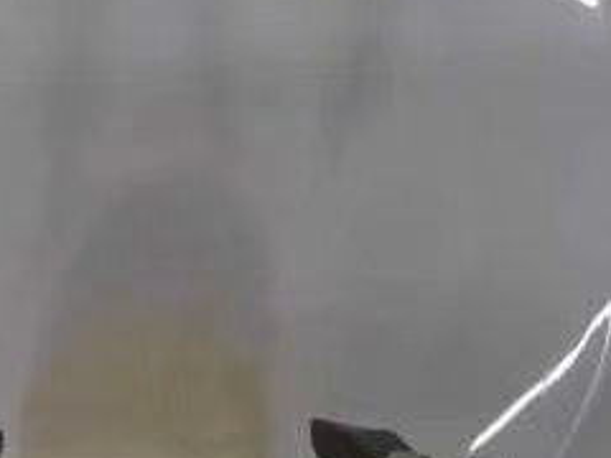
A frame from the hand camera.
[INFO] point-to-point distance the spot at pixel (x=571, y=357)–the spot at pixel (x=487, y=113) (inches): 3.6
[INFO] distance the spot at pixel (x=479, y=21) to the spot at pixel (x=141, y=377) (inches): 6.7
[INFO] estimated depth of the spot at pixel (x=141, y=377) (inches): 10.8
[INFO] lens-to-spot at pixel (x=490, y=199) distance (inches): 12.4
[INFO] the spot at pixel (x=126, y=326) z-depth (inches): 10.8
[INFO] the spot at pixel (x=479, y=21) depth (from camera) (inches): 12.3
